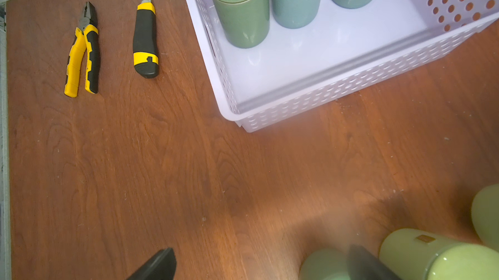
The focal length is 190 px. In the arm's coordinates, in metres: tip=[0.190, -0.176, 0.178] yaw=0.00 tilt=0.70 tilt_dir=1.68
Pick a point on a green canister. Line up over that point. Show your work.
Green canister: pixel (323, 279)
Spot straight below the gripper: (274, 213)
Offset right in the image ≈ 0.047 m
Offset up in the image ≈ -0.046 m
Image right, in the arm's axes = (cos(yaw), sin(yaw)) = (cos(0.00), sin(0.00)) = (1.000, 0.000)
Image up, in the arm's axes = (-sin(yaw), cos(yaw)) = (0.000, 1.000)
Move = offset right × image right + offset up × image up = 0.047 × (1.000, 0.000) + (-0.046) × (0.000, 1.000) = (0.047, -0.046) m
Goal = tip + move = (0.190, -0.176) + (0.047, -0.046) = (0.237, -0.222) m
Distance to move = √(0.047² + (-0.046)²) = 0.066 m
Already lined up (within 0.02 m)? 0.066 ≥ 0.02, so no
